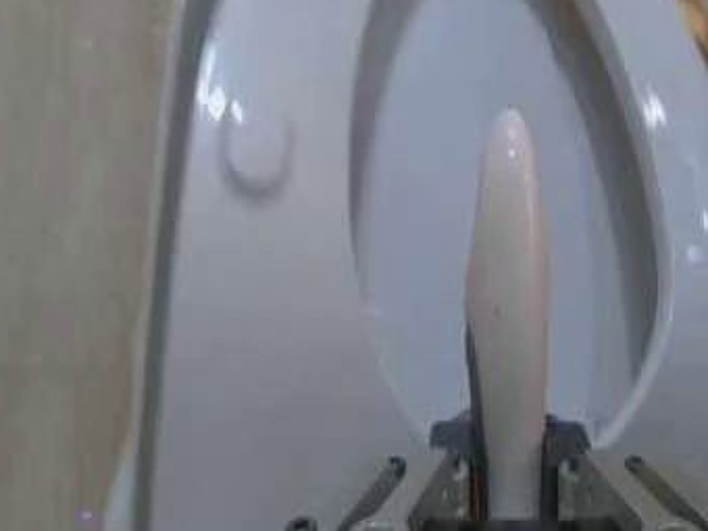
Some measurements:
Q1. Figure out whether point [244, 46] or point [642, 244] is nearer the camera. Tell me briefly.
A1. That would be point [244, 46].

Q2. Estimate the depth separation of point [40, 80] relative to point [203, 469]. Round it. Tell me briefly.
A2. 0.33 m behind.

Q3. Determine whether point [163, 369] is positioned at a distance of less than 0.46 m from the camera. True or false?
A3. True.

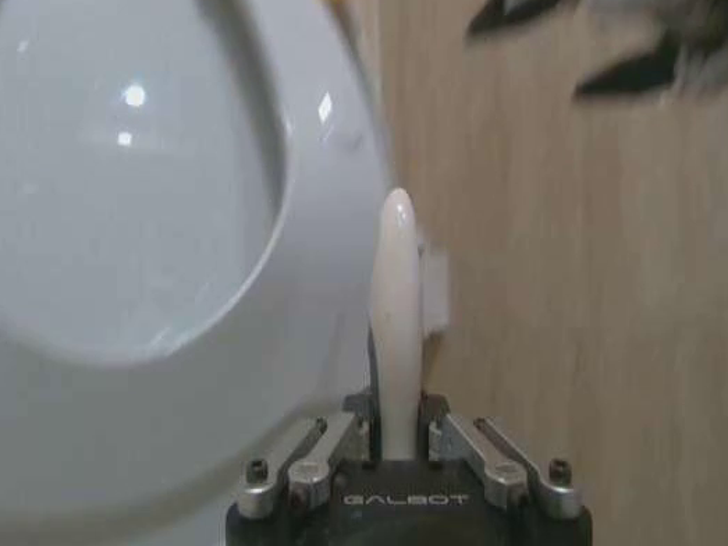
Q4. Figure out whether point [103, 219] or point [600, 471] is nearer the camera. Tell me briefly.
A4. That would be point [103, 219].

Q5. Determine whether point [196, 219] is positioned at a distance of less than 0.5 m from the camera. True or false?
A5. True.

